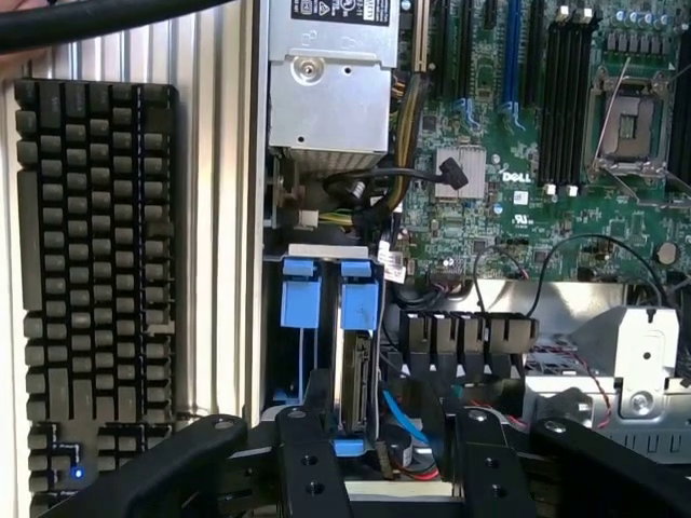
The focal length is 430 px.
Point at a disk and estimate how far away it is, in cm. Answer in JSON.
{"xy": [354, 367], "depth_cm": 25.0}
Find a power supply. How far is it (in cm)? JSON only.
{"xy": [329, 97], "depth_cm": 21.9}
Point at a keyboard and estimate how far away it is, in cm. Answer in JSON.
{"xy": [97, 271], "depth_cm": 35.0}
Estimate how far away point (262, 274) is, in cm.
24.1
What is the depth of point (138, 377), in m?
0.361
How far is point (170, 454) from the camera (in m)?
0.090
